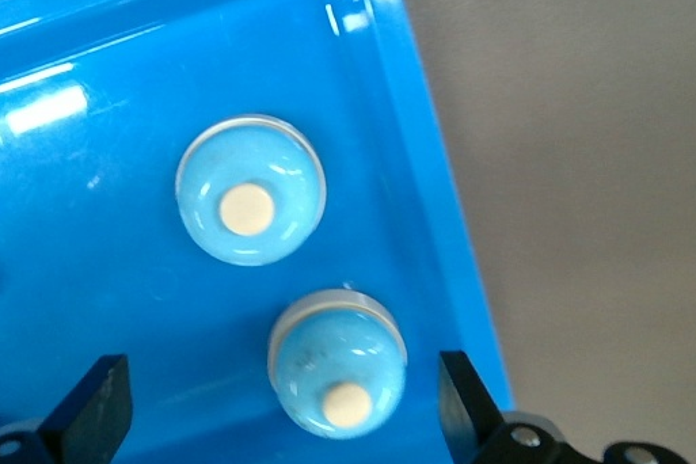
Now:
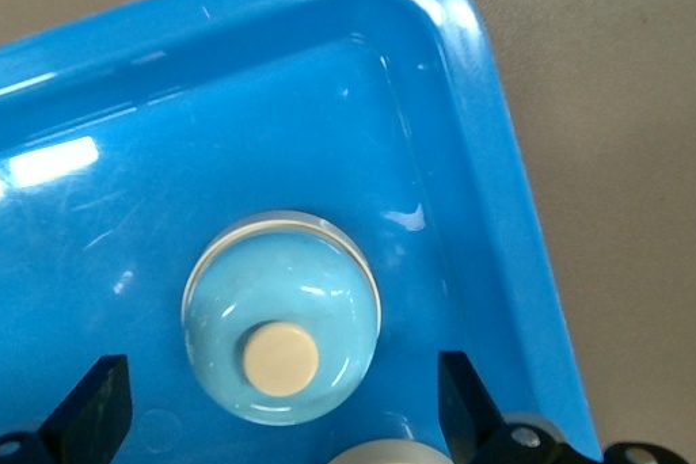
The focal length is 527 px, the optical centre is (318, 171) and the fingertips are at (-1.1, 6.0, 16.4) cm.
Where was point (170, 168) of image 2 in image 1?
[162, 83]
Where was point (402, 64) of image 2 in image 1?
[339, 1]
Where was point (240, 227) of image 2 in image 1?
[219, 123]
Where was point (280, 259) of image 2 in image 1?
[247, 143]
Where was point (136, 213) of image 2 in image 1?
[139, 116]
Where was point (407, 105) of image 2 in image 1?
[344, 35]
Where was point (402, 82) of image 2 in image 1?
[340, 16]
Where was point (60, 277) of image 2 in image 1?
[83, 165]
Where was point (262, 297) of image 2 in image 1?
[234, 168]
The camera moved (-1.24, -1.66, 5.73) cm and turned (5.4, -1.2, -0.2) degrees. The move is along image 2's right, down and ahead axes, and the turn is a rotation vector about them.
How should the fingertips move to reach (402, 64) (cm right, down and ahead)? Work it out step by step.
Match in image 1: (339, 1)
Lens distortion: small
With the camera's turn undone = (339, 1) rotated by (-5.4, 1.2, 0.2) degrees = (350, 54)
Parallax in x = 350 − 402 = -52 px
Pixels from centre = 350 − 318 = 32 px
Depth = (focal length × move right − pixels from centre × move ahead) ÷ parallax = (527 × (-1.24) − 32 × 5.73) ÷ (-52) = (-653.48 − 183.36) ÷ (-52) = -836.84 ÷ (-52) = 16.1 cm
Right of the camera = (x − centre x) × depth ÷ focal length = (402 − 318) × 16.1 ÷ 527 = 2.6 cm
Down from the camera = (y − centre y) × depth ÷ focal length = (64 − 171) × 16.1 ÷ 527 = -3.3 cm
From the fingertips = (right, down, depth) − fingertips = (2.6, -3.3, 16.1) − (-1.1, 6.0, 16.4) = (3.7, -9.3, -0.3) cm
Would the fingertips close on that exact spot? no
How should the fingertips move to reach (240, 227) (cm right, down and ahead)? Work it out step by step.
Match in image 1: (219, 123)
Lens distortion: small
With the camera's turn undone = (219, 123) rotated by (-5.4, 1.2, 0.2) degrees = (231, 173)
Parallax in y = 173 − 227 = -54 px
Pixels from centre = 173 − 171 = 2 px
Depth = (focal length × move down − pixels from centre × move ahead) ÷ parallax = (527 × (-1.66) − 2 × 5.73) ÷ (-54) = (-874.82 − 11.46) ÷ (-54) = -886.28 ÷ (-54) = 16.4 cm
Right of the camera = (x − centre x) × depth ÷ focal length = (240 − 318) × 16.4 ÷ 527 = -2.4 cm
Down from the camera = (y − centre y) × depth ÷ focal length = (227 − 171) × 16.4 ÷ 527 = 1.7 cm
From the fingertips = (right, down, depth) − fingertips = (-2.4, 1.7, 16.4) − (-1.1, 6.0, 16.4) = (-1.3, -4.3, 0.0) cm
Would the fingertips close on that exact spot? no
